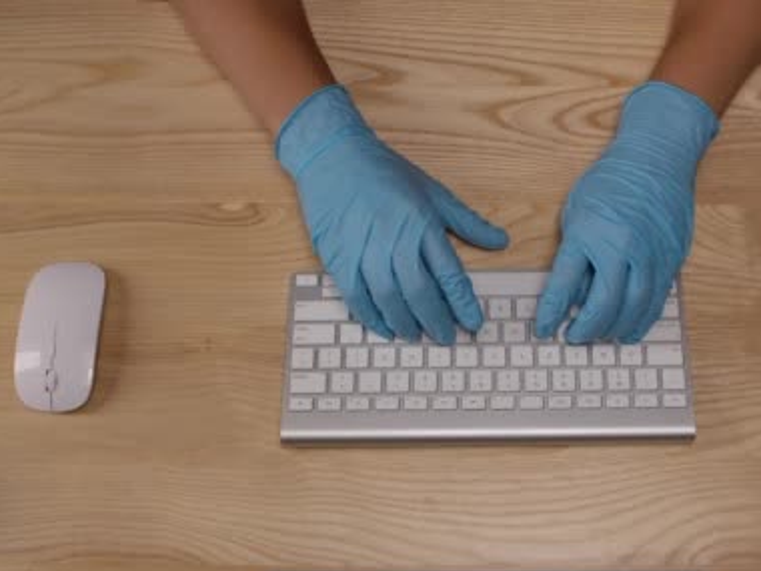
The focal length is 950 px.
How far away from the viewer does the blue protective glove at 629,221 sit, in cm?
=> Maybe 66.1 cm.
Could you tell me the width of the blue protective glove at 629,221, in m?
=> I'd put it at 0.091 m.
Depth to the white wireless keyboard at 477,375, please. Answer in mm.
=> Its depth is about 637 mm.
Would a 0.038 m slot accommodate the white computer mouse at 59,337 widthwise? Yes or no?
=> no
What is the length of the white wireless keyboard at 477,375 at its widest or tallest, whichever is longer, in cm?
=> 26.9 cm.
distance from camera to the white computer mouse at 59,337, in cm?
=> I'd say 64.5 cm.
